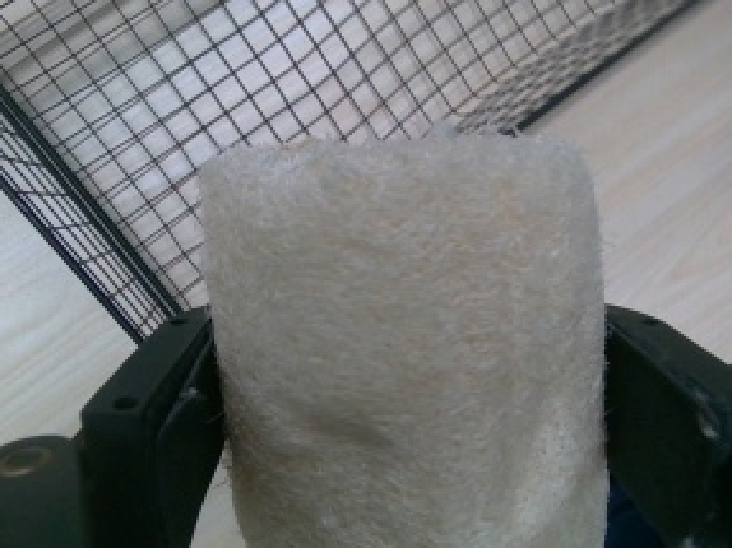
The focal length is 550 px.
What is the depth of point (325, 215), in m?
0.07
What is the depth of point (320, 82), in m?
0.25
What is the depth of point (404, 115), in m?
0.26
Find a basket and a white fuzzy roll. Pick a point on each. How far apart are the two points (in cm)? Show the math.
Basket: pixel (93, 95), depth ≈ 23.2 cm
White fuzzy roll: pixel (404, 276), depth ≈ 6.7 cm
Difference across the image ≈ 14.3 cm
Depth difference = 23.2 - 6.7 = 16.5 cm
Straight-line distance = √(difference across the image² + depth difference²) = √(14.3² + 16.5²) = 21.8 cm
